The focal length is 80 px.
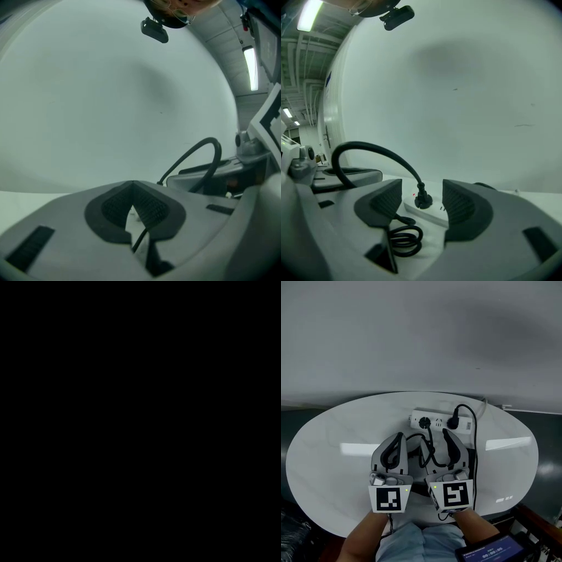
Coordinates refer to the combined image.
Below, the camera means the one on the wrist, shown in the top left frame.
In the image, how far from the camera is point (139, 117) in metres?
0.213

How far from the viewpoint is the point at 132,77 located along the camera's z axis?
0.188 meters

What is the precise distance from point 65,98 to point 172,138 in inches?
12.49

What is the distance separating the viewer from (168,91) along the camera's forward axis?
0.786 ft

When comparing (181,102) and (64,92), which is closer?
(64,92)

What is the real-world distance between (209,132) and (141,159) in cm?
37.1

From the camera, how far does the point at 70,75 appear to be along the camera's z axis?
0.124 metres

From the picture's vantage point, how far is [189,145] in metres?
0.315

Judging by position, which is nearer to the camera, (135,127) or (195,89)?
(135,127)

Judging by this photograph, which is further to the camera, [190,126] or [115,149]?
[190,126]

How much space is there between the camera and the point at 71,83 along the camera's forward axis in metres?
0.131

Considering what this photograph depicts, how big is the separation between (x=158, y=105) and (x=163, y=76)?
10.5 centimetres

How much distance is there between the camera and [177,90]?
0.254m

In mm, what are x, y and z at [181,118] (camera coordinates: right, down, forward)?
(145, -74, 277)

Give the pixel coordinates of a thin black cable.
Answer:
(139, 239)

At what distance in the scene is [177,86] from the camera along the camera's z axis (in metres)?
0.252

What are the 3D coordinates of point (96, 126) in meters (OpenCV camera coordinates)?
(-0.099, -0.031, 0.171)

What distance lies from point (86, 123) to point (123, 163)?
13.9 cm
